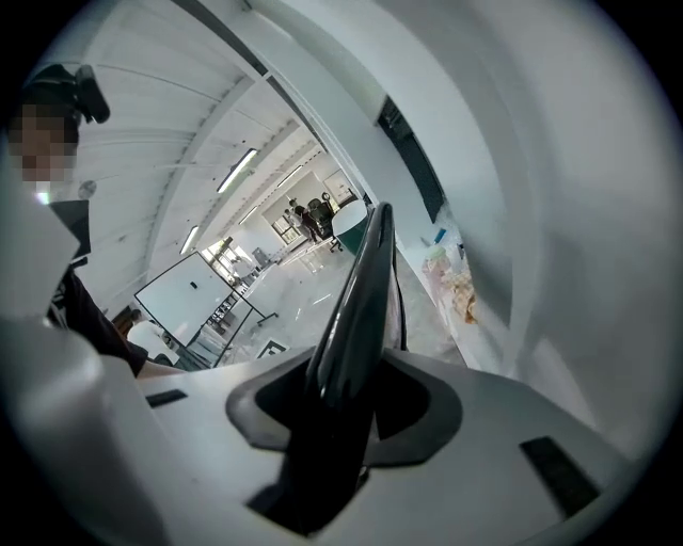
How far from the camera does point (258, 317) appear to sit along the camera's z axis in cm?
281.7

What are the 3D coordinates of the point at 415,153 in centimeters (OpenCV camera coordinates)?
(40.6, -64.6, 74.2)

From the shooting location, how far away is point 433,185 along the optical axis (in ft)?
2.673

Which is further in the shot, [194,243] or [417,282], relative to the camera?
[194,243]

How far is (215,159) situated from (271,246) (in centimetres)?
303.5

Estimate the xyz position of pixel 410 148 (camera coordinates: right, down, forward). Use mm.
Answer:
(373, -664, 734)

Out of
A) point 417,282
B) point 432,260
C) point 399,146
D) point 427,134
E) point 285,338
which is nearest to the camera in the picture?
point 427,134

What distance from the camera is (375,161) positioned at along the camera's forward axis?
786mm

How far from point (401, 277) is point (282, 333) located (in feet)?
5.781

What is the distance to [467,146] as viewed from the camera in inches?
3.57

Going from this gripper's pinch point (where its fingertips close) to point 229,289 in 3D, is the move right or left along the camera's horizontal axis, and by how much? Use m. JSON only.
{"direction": "left", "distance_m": 1.882}

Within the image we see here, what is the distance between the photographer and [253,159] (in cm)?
313.7

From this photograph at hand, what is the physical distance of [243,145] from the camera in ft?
8.065

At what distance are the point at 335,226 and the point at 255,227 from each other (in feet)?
11.286

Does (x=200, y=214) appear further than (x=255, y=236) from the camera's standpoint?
No

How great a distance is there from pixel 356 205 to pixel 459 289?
8.641 feet

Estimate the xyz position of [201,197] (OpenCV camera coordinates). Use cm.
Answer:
(-326.0, -163.5, 283.1)

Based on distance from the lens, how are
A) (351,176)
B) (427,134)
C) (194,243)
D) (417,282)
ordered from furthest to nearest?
1. (194,243)
2. (351,176)
3. (417,282)
4. (427,134)

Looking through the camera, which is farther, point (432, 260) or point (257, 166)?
point (257, 166)

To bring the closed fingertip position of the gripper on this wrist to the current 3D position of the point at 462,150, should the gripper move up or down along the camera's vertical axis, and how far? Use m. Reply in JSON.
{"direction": "up", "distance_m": 0.154}

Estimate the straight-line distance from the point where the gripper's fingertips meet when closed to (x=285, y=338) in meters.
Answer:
2.180

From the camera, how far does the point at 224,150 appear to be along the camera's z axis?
2171 millimetres

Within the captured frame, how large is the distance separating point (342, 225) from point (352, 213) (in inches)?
12.22

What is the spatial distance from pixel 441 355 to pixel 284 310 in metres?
2.543

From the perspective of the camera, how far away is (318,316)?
1919mm

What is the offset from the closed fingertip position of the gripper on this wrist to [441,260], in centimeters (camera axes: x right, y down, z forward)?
(37.4, -8.3, 44.2)

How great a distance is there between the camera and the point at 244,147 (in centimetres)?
254.6
